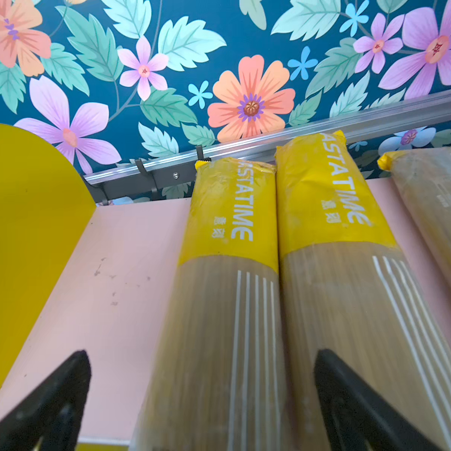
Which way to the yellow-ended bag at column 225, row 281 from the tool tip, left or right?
Right.
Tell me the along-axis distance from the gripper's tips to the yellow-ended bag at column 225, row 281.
0.062 m.
